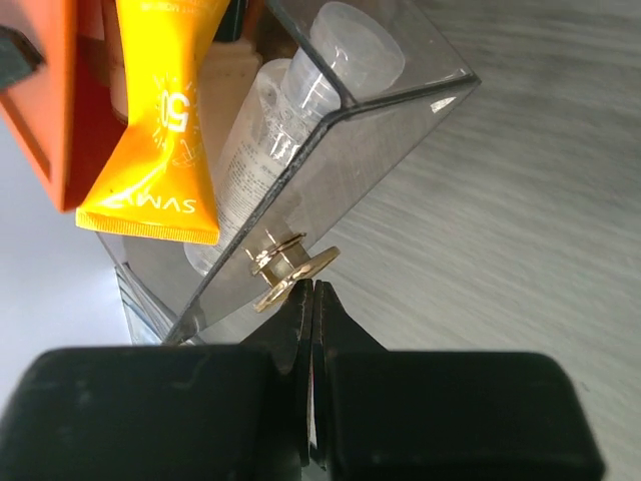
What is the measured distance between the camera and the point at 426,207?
0.730 ft

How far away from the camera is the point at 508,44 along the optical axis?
6.56 inches

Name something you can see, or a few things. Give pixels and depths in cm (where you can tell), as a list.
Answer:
- clear bottle [285,115]
- orange-yellow tube [160,130]: 13.4 cm
- drawer [381,95]

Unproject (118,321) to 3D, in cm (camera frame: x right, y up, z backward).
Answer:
(-37.2, -14.8, -71.2)

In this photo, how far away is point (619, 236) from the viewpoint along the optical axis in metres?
0.16

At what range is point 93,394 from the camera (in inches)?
1.26

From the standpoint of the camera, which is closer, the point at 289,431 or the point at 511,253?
the point at 289,431

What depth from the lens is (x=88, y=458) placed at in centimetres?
2.9

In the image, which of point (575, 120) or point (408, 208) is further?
point (408, 208)

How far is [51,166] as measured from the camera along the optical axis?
0.17 m

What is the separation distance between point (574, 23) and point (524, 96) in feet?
0.10

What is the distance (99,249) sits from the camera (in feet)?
2.03

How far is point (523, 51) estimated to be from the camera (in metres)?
0.16

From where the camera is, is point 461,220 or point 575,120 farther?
point 461,220

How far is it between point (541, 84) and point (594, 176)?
0.04 metres

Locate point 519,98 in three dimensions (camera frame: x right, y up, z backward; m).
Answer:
(0.087, 0.062, -0.171)

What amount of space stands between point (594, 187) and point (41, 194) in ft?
1.98

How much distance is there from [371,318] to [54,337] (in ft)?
1.94
